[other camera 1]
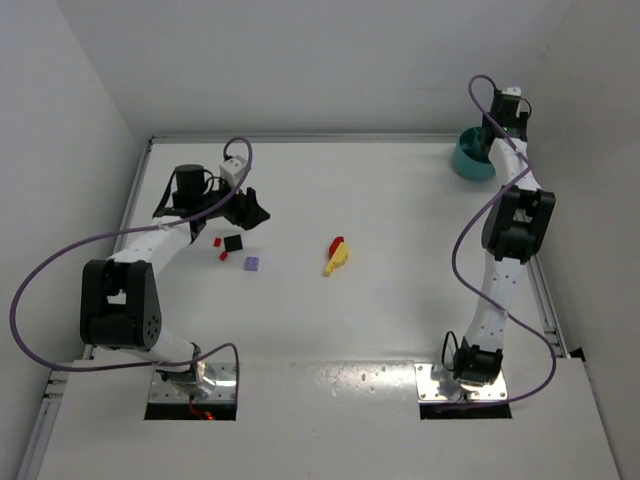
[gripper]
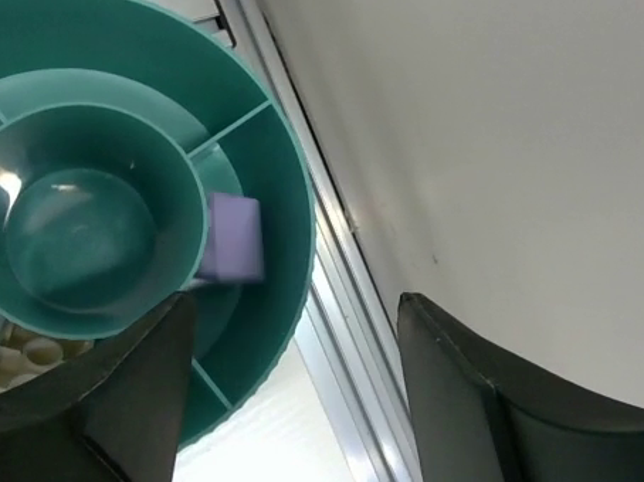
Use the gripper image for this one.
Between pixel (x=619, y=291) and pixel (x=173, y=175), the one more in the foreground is pixel (x=173, y=175).
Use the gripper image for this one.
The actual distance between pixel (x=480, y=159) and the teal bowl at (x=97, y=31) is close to 15.1 cm.
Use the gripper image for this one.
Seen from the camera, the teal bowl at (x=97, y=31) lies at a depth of 18.3 cm.
